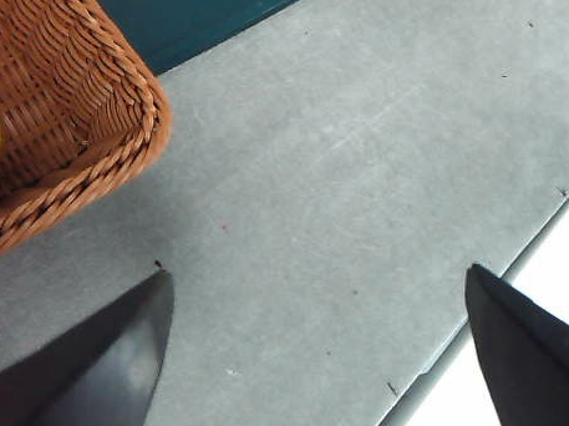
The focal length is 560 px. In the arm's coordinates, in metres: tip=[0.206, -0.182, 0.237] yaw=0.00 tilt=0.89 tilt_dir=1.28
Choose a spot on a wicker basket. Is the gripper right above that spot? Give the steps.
Wicker basket: at (84, 104)
Going straight down, the gripper lands at: (192, 380)
Offset right in the image: about -0.078 m
Offset up in the image: about 0.136 m
Image right, in the arm's axes = (cos(yaw), sin(yaw)) = (cos(0.00), sin(0.00)) = (1.000, 0.000)
Image up, in the arm's axes = (-sin(yaw), cos(yaw)) = (0.000, 1.000)
Move = offset right * image right + offset up * image up = -0.078 * (1.000, 0.000) + 0.136 * (0.000, 1.000) = (-0.078, 0.136) m
New position = tip + move = (0.206, -0.182) + (-0.078, 0.136) = (0.128, -0.046) m
Length of the move = sqrt((-0.078)^2 + 0.136^2) = 0.157 m
Lined up (within 0.02 m)? 0.157 >= 0.02, so no
